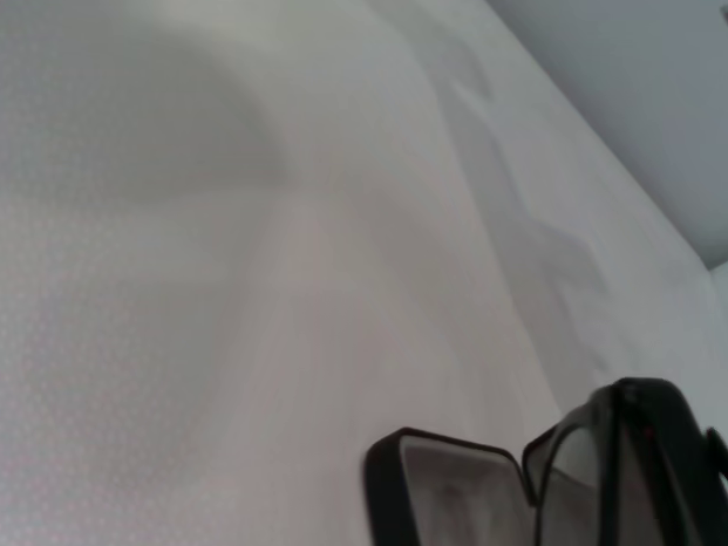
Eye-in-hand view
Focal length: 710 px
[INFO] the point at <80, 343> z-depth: 6.7 in.
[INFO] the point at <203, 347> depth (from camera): 7.8 in.
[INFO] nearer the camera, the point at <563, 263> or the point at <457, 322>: The point at <457, 322>.
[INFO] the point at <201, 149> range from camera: 9.3 in.
